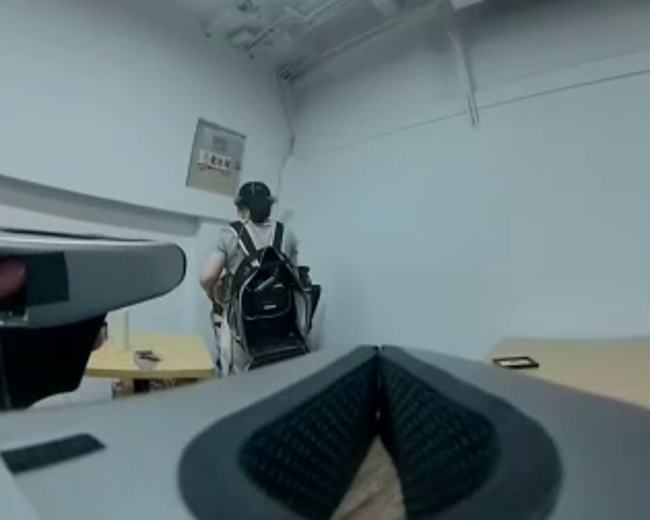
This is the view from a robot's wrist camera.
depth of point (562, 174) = 110.0 cm
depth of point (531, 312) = 124.5 cm
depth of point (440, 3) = 134.1 cm
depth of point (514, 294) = 129.6 cm
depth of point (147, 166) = 170.5 cm
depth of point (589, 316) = 106.4 cm
